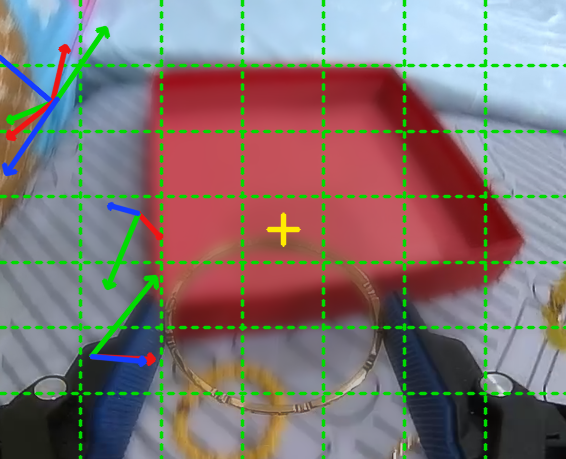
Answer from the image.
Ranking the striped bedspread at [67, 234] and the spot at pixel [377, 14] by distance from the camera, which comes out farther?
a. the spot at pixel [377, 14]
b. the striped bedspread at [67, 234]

a. the spot at pixel [377, 14]

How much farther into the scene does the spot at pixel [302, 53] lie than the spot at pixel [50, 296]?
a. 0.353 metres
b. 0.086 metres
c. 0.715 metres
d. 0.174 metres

d. 0.174 metres

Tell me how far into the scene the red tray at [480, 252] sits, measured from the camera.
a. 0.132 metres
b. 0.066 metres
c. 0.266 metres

c. 0.266 metres

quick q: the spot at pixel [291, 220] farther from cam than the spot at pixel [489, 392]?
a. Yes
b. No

a. Yes

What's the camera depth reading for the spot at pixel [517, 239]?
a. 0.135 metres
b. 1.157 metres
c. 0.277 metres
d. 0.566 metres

c. 0.277 metres

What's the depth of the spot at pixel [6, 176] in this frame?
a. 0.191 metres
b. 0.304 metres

b. 0.304 metres

